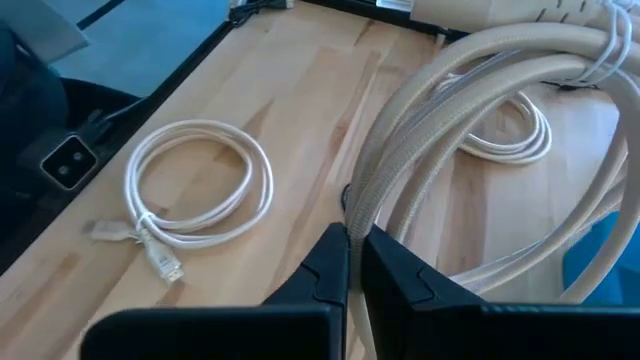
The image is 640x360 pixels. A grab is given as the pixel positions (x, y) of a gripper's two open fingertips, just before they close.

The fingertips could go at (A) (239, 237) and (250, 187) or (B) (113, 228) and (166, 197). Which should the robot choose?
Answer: B

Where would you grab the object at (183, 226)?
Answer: [[233, 173], [273, 156]]

